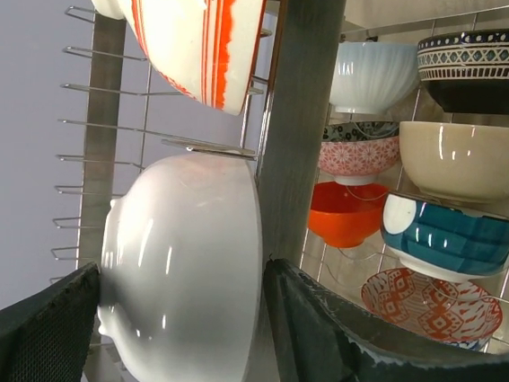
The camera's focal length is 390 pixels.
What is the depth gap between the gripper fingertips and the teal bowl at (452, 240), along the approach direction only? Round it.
10 cm
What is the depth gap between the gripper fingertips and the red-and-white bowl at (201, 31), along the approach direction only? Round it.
3 cm
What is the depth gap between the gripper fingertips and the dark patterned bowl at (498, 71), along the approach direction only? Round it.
18 cm
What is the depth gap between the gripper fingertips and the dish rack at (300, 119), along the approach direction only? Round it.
4 cm
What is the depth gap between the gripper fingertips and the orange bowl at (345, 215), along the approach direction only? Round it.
18 cm
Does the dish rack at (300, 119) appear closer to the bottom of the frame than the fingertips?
no
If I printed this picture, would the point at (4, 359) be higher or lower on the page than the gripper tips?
lower
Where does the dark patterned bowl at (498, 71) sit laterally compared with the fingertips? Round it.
22 cm right
